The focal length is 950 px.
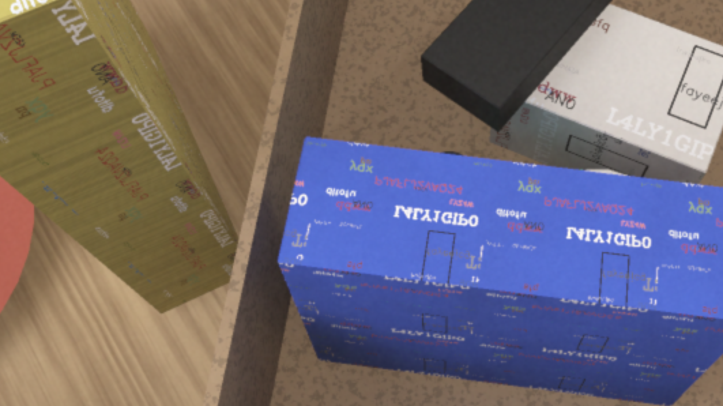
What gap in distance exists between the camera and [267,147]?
0.48 m

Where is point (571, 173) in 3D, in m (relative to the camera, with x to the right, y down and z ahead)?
(0.094, -0.013, 0.420)

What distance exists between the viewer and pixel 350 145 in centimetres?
43.4

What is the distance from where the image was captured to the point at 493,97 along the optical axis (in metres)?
0.49

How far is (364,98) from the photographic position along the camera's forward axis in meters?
0.61

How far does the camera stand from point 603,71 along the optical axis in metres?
0.53

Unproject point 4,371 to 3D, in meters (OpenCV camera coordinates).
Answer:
(-0.207, 0.098, 0.574)

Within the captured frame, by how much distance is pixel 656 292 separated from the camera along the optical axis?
0.39 metres

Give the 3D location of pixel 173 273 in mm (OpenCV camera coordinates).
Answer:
(-102, 38, 531)

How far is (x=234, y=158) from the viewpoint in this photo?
61.0 centimetres

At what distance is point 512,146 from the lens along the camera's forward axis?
0.59m

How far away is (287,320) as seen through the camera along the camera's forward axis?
567 millimetres
